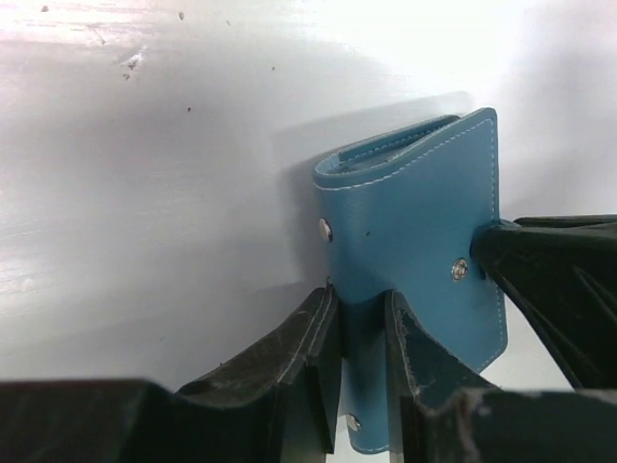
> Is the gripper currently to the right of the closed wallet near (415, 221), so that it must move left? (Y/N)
N.
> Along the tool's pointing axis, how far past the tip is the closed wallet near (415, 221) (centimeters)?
1.3 cm.
